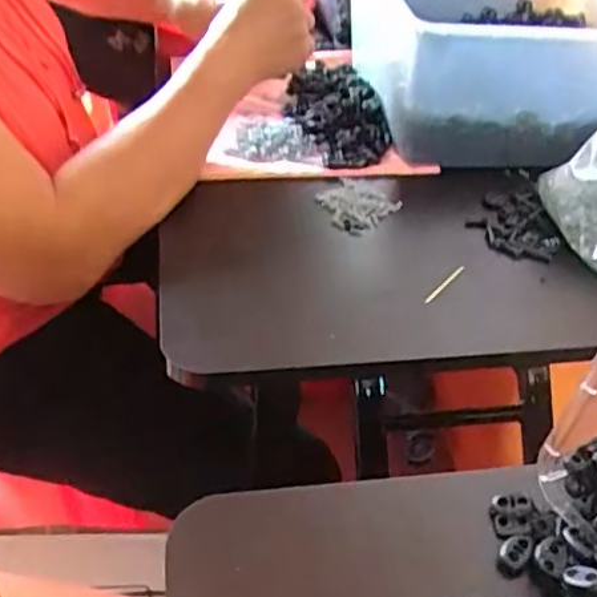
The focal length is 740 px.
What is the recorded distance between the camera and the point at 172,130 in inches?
23.14

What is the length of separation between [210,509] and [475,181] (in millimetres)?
423

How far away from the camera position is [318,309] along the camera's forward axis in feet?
1.71

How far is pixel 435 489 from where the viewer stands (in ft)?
1.36

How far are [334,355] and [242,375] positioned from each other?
0.201ft

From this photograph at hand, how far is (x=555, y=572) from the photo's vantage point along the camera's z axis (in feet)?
1.22

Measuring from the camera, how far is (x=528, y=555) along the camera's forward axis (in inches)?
15.04

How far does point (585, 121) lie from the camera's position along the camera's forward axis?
710mm

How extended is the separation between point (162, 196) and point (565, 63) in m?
0.38

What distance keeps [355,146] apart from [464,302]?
23.6 centimetres

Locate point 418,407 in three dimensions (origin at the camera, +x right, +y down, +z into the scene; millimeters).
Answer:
(109, 100, 677)

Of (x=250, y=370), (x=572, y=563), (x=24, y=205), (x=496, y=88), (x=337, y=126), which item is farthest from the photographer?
(x=337, y=126)

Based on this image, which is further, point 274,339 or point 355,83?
point 355,83

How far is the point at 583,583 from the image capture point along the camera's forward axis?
358mm

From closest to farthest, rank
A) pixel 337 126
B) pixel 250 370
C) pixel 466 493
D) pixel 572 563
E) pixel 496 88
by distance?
pixel 572 563, pixel 466 493, pixel 250 370, pixel 496 88, pixel 337 126

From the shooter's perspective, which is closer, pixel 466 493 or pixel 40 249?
pixel 466 493

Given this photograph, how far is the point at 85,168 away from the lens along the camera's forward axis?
0.56 metres

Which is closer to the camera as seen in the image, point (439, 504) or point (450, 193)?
point (439, 504)

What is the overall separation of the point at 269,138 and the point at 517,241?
0.26m

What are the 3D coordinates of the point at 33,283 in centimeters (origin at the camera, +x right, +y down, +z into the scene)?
(-20.7, -1.2, 58.9)

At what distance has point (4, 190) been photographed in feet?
1.83

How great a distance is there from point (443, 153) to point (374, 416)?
25.4 cm

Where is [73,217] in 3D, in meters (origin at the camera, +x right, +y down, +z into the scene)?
(-0.172, -0.062, 0.573)
